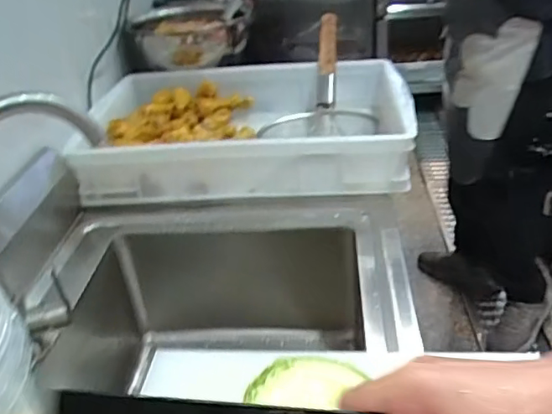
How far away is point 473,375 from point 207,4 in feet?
5.19

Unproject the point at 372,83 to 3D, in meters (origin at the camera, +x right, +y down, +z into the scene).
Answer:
(0.219, -0.280, 1.270)

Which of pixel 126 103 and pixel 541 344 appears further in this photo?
pixel 541 344

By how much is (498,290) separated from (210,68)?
119.4 cm

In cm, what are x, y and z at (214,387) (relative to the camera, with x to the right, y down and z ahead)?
(-7.3, 21.5, 66.8)

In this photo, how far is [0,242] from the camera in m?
1.01

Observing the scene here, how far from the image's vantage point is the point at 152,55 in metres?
1.37

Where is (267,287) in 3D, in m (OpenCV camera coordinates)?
(-0.016, 0.147, 1.018)

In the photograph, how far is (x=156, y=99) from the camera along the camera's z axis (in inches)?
51.29

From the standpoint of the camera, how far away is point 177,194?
3.338 ft

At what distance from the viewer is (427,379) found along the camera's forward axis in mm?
297

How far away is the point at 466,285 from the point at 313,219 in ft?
3.79

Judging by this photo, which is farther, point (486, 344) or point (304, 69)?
point (486, 344)

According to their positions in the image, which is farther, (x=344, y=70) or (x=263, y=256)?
(x=344, y=70)

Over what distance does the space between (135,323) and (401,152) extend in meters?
0.57

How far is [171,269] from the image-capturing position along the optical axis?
1.01 m

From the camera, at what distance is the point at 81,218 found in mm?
1040

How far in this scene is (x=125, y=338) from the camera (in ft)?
3.54

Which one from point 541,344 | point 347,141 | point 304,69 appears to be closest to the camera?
point 347,141

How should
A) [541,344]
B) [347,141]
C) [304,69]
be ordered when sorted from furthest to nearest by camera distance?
[541,344] → [304,69] → [347,141]

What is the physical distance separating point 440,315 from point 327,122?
953mm

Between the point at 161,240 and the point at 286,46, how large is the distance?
1.43 metres

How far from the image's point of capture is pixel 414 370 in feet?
1.00
